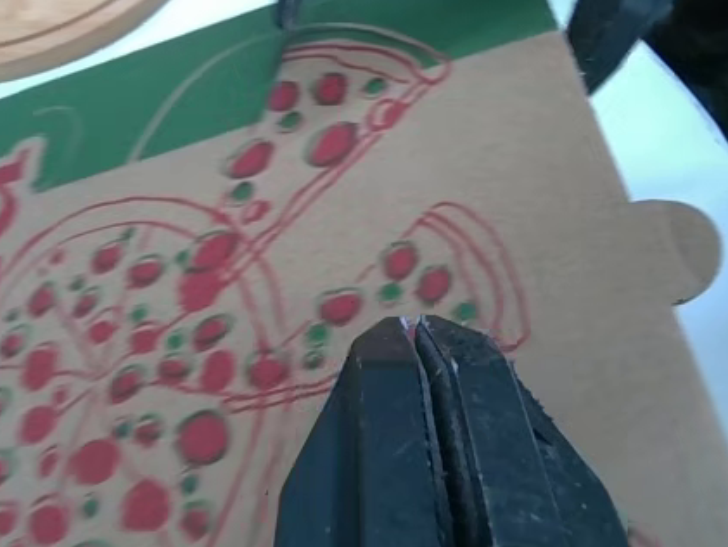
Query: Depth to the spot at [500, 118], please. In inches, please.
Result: 5.2 in
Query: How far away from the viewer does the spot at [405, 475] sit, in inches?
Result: 2.5 in
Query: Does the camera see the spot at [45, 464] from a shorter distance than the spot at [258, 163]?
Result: yep
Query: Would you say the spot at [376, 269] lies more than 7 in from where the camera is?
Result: nope
